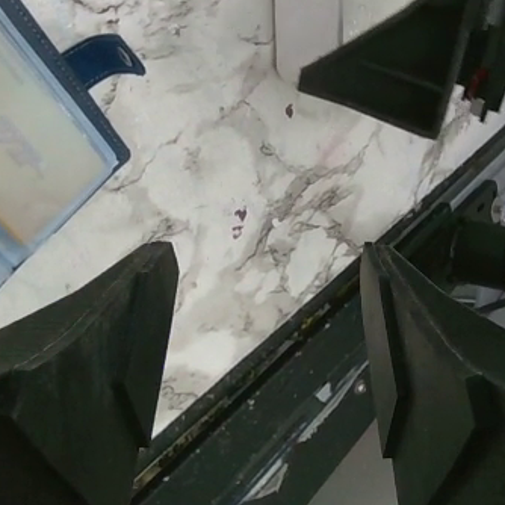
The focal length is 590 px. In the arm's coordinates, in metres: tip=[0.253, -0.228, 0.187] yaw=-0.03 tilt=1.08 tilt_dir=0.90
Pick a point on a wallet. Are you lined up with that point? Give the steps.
Wallet: pixel (85, 62)
Spot straight below the gripper: (1, 206)
Offset right in the picture ≈ 0.045 m
Offset up in the picture ≈ 0.065 m
Picture right, in the arm's axes = (cos(yaw), sin(yaw)) = (cos(-0.03), sin(-0.03)) = (1.000, -0.030)
Picture up, in the arm's axes = (-sin(yaw), cos(yaw)) = (0.030, 1.000)
Move = offset right · picture right + offset up · picture up = 0.045 · (1.000, -0.030) + 0.065 · (0.030, 1.000) = (0.047, 0.064) m
Target = tip + move = (0.253, -0.228) + (0.047, 0.064) = (0.300, -0.164) m
Length of the move = √(0.047² + 0.064²) = 0.079 m
Lined up (within 0.02 m)? 0.079 ≥ 0.02, so no
